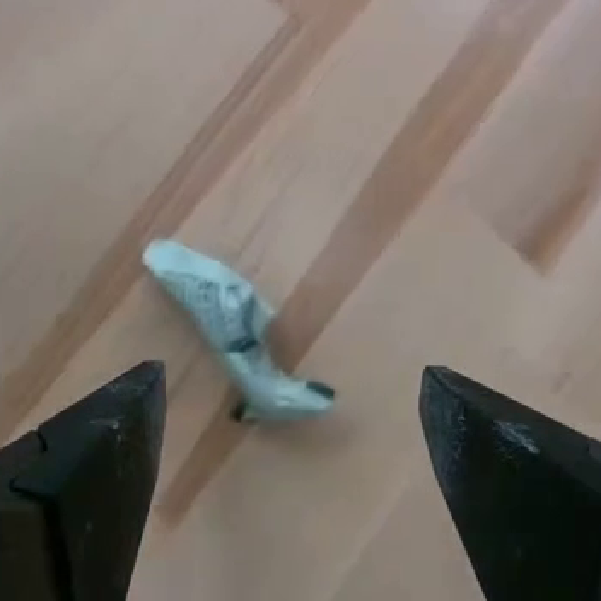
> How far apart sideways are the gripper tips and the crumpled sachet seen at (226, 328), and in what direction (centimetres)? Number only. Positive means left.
+1.6
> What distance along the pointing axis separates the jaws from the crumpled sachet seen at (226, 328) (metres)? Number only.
0.024
